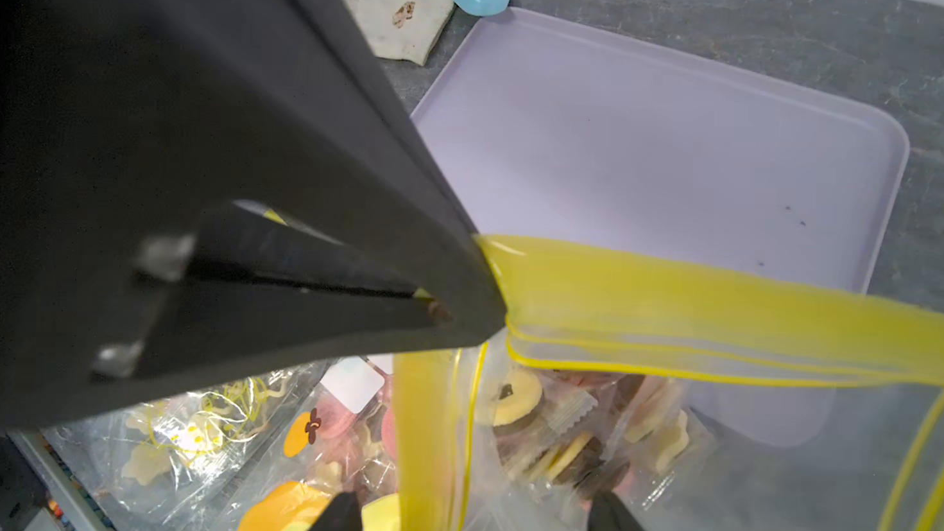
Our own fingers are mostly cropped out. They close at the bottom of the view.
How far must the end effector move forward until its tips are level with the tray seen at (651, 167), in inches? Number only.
11.9
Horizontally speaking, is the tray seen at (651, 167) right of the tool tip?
yes
